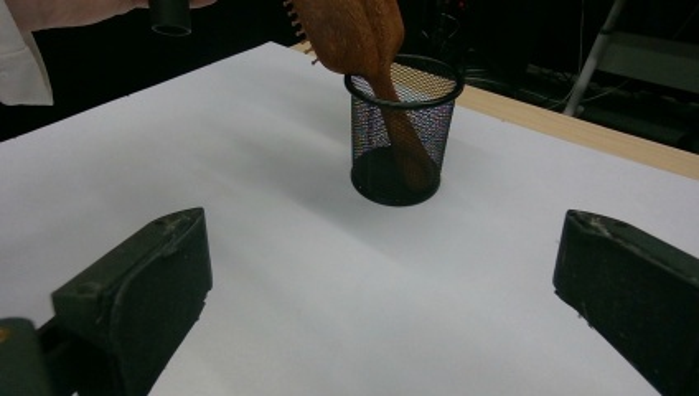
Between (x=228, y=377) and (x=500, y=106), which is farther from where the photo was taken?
(x=500, y=106)

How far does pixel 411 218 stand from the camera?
0.298 metres

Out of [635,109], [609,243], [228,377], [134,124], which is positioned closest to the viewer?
[609,243]

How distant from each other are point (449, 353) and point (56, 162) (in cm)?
40.8

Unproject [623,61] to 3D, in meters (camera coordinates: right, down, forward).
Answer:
(1.054, -0.519, 1.361)

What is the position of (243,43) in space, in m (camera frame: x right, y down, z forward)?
(-0.265, -0.386, 0.896)

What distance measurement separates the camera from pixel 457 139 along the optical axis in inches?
15.03

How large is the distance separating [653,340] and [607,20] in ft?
5.425

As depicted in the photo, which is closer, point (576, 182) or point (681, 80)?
point (576, 182)

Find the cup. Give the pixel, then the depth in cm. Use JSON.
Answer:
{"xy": [404, 131], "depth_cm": 25.9}

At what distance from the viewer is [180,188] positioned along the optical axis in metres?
0.329

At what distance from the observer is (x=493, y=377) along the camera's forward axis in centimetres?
20.4

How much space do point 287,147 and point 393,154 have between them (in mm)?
141

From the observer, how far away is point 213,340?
0.223m

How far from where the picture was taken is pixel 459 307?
0.236 meters

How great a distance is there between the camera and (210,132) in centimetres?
39.8

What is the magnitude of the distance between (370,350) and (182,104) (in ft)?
1.246

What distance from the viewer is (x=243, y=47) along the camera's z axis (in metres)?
0.898
